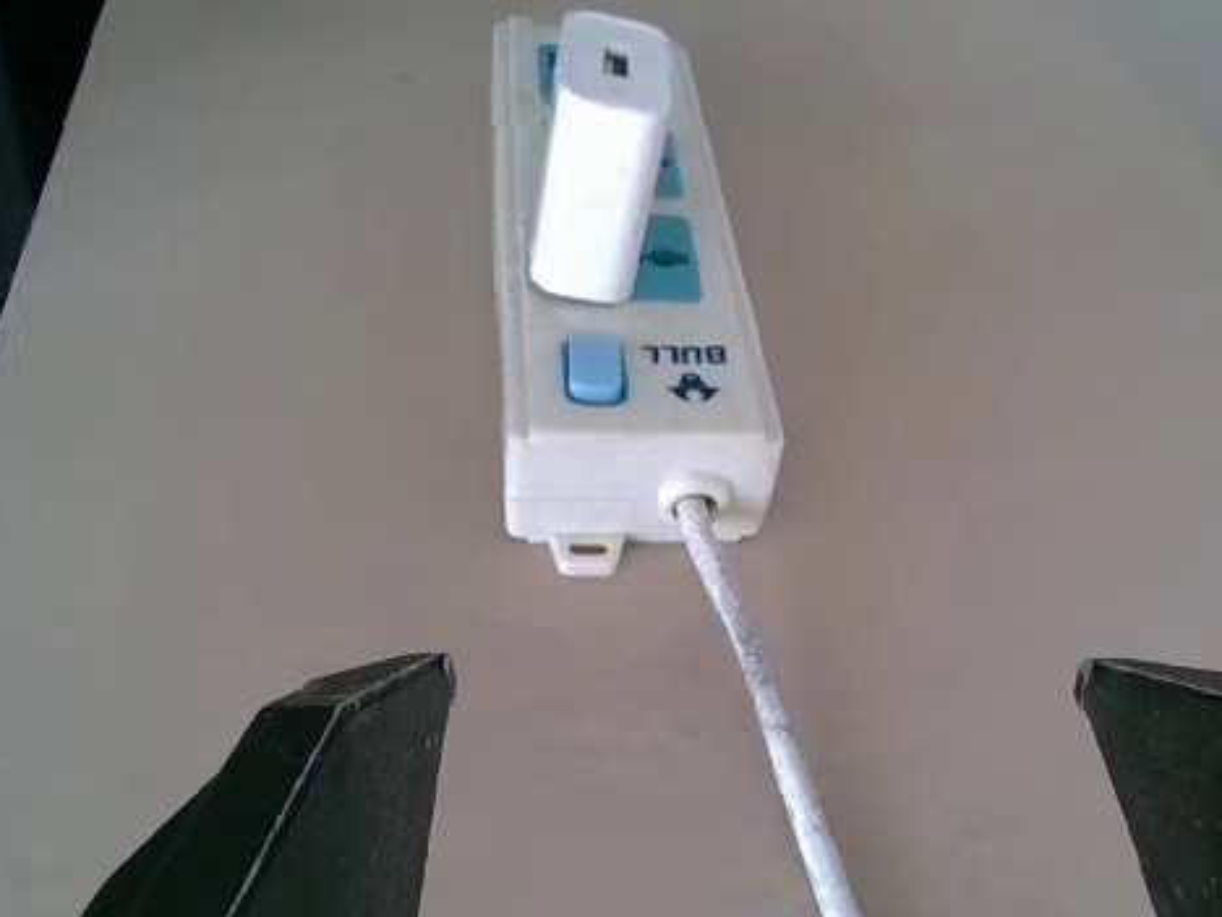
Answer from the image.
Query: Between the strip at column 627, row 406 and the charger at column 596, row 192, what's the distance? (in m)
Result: That's roughly 0.045 meters.
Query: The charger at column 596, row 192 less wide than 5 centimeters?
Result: Yes.
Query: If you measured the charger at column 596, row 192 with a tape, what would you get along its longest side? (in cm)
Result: About 6.0 centimeters.
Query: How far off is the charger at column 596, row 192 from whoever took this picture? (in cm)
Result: Close to 21.3 centimeters.
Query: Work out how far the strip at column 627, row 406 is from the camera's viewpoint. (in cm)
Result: I'd estimate 21.5 centimeters.
